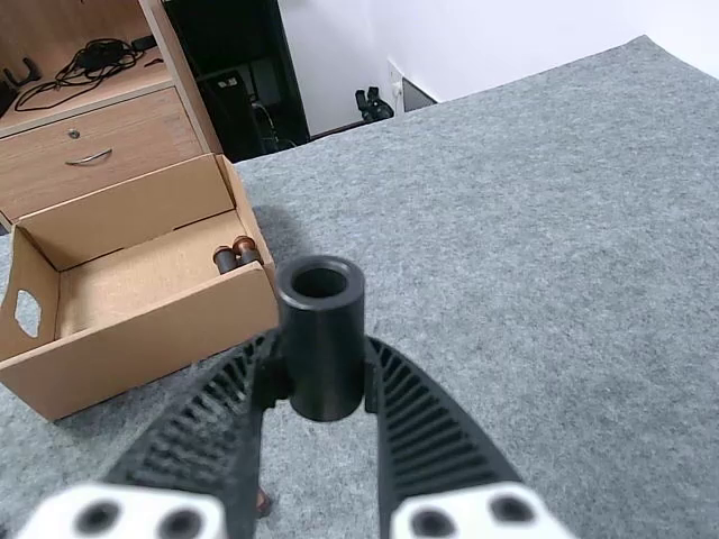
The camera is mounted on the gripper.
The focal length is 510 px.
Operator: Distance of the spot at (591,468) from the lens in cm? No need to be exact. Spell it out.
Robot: twenty-eight centimetres
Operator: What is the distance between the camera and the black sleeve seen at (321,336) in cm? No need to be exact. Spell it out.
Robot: eleven centimetres
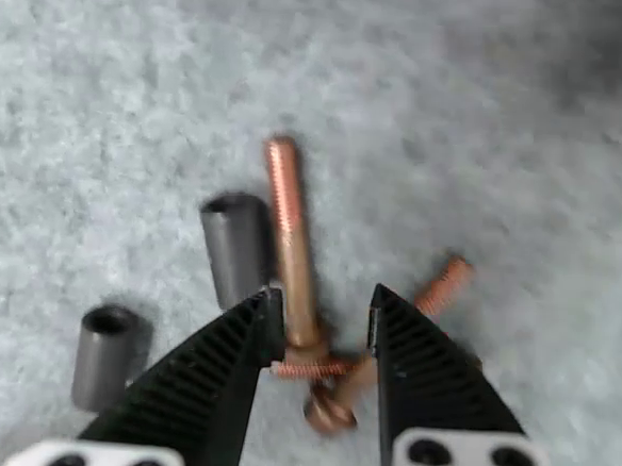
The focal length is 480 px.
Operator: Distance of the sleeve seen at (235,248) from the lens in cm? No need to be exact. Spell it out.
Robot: fifteen centimetres
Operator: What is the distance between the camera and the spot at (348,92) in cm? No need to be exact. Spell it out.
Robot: fourteen centimetres
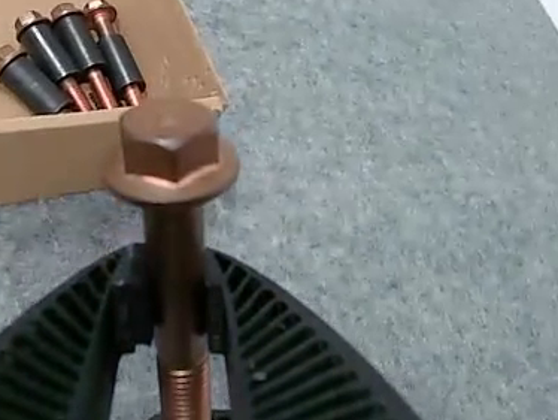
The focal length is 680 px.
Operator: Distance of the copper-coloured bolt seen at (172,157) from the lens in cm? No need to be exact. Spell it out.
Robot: eleven centimetres
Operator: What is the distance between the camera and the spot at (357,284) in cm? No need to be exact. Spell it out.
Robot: thirty-nine centimetres
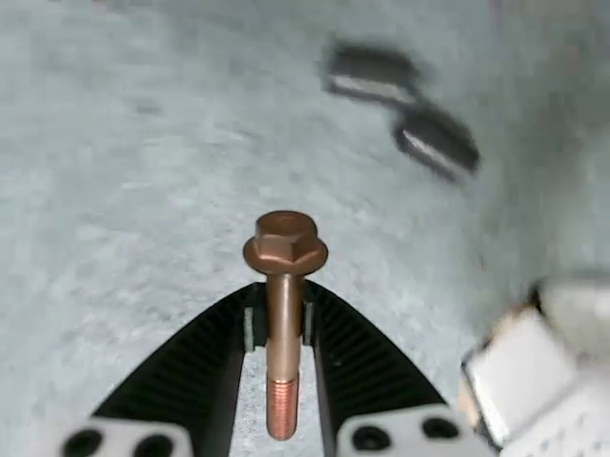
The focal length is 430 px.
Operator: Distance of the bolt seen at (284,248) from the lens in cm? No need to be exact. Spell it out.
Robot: twelve centimetres
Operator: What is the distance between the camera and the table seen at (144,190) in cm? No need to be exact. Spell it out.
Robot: twenty centimetres
